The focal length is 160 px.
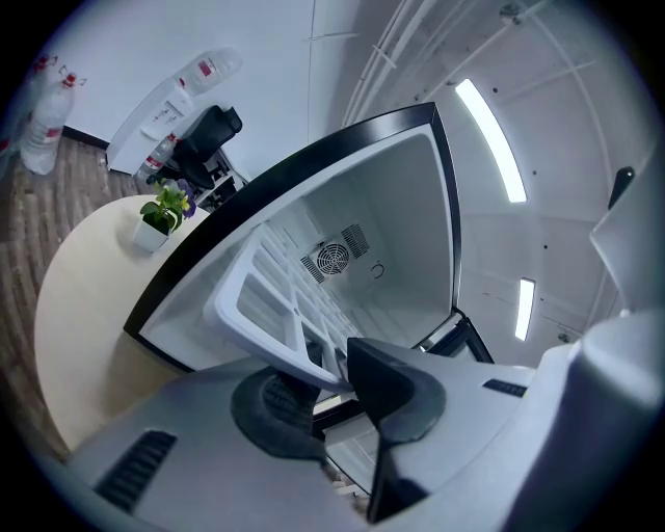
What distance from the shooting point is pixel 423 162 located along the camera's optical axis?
5.91 inches

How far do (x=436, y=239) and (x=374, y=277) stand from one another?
25.7 centimetres

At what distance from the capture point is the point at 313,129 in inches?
100.09

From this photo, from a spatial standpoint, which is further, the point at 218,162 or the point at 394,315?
the point at 218,162

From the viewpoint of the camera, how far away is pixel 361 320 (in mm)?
420

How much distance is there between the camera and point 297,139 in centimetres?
257.6

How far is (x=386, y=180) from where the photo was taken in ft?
0.774

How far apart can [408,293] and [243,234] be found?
0.414m

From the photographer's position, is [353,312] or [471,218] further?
[471,218]

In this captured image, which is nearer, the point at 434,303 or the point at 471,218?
the point at 434,303

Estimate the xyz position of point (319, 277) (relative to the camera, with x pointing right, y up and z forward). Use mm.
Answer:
(-33, -32, 395)

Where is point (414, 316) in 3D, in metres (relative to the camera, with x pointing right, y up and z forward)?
(0.200, -0.125, 0.350)

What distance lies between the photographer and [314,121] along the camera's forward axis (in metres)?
2.294

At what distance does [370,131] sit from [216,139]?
2.218m

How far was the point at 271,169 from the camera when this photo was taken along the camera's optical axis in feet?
0.331

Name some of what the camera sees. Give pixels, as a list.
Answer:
- shelf (261, 302)

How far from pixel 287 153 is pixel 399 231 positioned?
354.4cm

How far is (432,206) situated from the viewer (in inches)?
7.22
